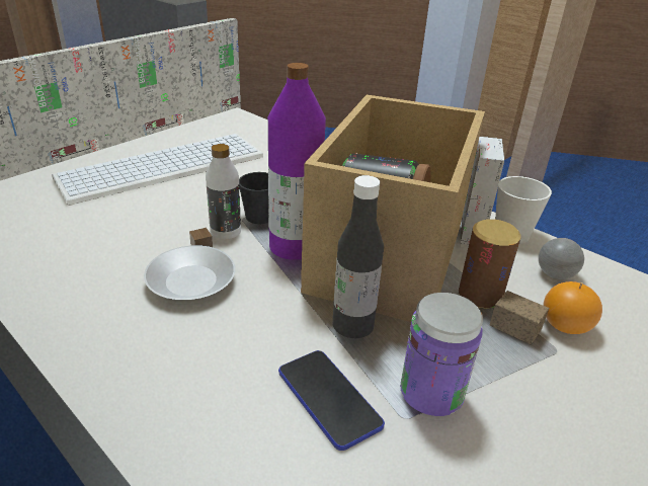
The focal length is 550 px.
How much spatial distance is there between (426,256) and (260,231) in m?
0.357

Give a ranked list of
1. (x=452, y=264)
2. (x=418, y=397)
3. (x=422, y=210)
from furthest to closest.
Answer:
(x=452, y=264), (x=422, y=210), (x=418, y=397)

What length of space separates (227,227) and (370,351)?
13.92 inches

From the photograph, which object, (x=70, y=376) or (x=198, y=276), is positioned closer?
(x=70, y=376)

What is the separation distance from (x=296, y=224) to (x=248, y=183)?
7.30 inches

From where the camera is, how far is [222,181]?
90.6 centimetres

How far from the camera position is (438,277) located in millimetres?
753

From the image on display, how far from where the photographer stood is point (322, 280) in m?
0.826

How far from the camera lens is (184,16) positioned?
2.153m

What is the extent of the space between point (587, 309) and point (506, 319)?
10.4cm

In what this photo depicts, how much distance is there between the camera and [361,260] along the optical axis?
0.700 m

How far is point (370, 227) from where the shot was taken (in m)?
0.690

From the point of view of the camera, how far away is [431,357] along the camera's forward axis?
61.7 cm

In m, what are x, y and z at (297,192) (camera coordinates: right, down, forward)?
(-0.042, -0.078, 0.854)

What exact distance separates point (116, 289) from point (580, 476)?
666mm

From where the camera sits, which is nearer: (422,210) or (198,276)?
(422,210)

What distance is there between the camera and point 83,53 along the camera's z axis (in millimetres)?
1136

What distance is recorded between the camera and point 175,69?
1.319 metres

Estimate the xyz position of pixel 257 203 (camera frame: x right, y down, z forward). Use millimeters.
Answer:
(-119, -72, 980)

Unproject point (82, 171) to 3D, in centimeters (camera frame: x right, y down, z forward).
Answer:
(-50.5, -15.0, 112.5)

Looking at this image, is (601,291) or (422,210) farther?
(601,291)

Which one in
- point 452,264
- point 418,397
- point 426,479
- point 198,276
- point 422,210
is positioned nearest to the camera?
point 426,479

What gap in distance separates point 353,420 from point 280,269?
1.046 feet
